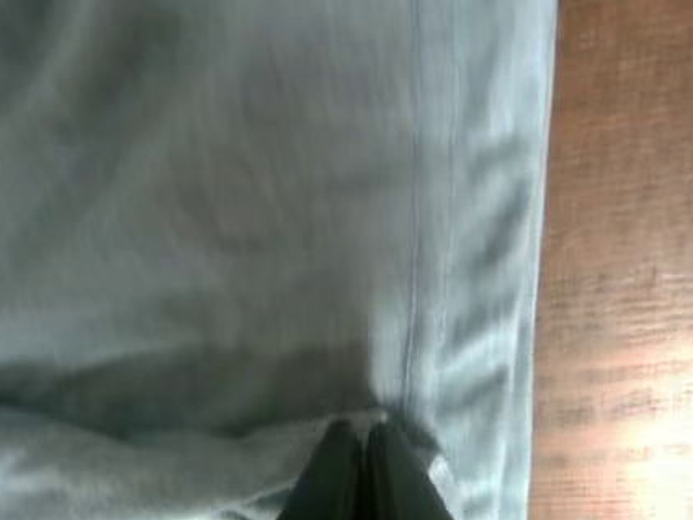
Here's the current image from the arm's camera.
depth excess of pixel (280,286) over pixel (370,497) (centimetres) = 3
pixel (79,28) depth value (centimetres) = 9
distance camera to pixel (435,273) (centimetres) = 10
pixel (502,270) z-depth (centimetres) = 9
3D distance between pixel (4,108) and pixel (435,273) (centimetres) = 9
